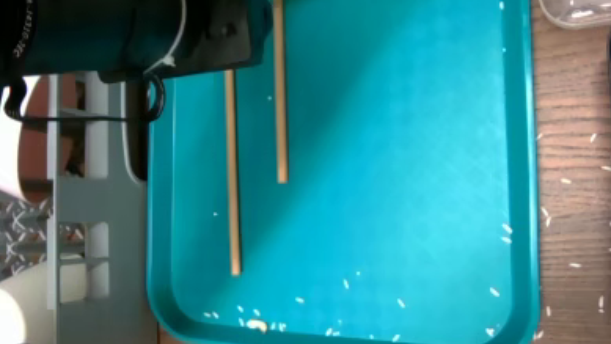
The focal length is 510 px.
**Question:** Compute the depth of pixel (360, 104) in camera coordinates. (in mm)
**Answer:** Approximately 377 millimetres.

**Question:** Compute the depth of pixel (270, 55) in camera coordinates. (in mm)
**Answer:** Approximately 413 millimetres.

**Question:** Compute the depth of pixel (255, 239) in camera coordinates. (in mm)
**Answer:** Approximately 404 millimetres.

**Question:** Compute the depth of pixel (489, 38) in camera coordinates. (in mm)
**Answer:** Approximately 344 millimetres.

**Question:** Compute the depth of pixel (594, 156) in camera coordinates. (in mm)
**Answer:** Approximately 314 millimetres.

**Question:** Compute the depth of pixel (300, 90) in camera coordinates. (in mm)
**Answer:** Approximately 398 millimetres.

